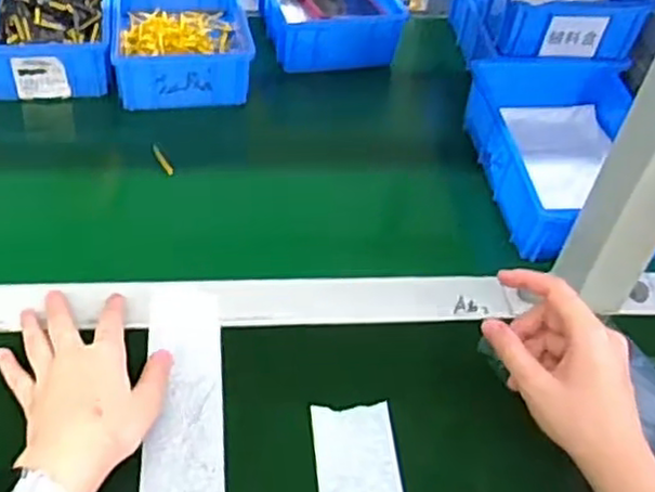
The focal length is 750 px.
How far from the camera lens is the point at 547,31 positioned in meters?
0.723

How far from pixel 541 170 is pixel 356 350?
0.314 metres

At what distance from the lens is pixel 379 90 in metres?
0.821

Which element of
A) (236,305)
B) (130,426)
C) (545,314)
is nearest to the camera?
(130,426)

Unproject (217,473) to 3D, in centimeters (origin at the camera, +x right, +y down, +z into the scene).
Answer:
(-7.1, 14.1, 47.1)

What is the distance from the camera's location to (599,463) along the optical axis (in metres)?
0.462

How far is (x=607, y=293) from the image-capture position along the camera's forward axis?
580mm

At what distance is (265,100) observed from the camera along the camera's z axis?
802mm

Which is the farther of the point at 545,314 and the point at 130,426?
the point at 545,314

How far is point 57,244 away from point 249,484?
0.499 metres

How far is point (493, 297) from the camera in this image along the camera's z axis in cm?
60.5

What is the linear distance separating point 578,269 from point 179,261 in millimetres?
468

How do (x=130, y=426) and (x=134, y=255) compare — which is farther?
(x=134, y=255)

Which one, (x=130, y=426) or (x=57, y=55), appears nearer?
(x=130, y=426)

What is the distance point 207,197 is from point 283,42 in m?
0.198

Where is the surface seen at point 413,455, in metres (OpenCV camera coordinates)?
(0.053, 0.134, 0.498)

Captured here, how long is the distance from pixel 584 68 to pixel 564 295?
32.4 centimetres

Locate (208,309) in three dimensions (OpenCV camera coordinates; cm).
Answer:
(-9.2, 4.7, 56.1)

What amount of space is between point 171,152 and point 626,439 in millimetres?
530

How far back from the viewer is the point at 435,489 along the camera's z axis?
48.4 centimetres

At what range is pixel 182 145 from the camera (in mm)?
805

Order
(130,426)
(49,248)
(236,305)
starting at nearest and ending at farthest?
(130,426), (236,305), (49,248)

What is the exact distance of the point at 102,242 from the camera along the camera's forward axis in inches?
34.12
